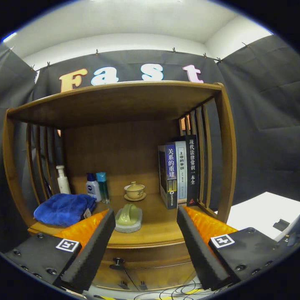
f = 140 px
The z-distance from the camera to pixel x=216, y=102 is 0.291 meters.
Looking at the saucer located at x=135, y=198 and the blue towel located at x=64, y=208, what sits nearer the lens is the blue towel.
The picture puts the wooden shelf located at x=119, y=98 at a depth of 0.307 meters.
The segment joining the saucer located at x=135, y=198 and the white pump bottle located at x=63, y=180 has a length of 0.313 meters.
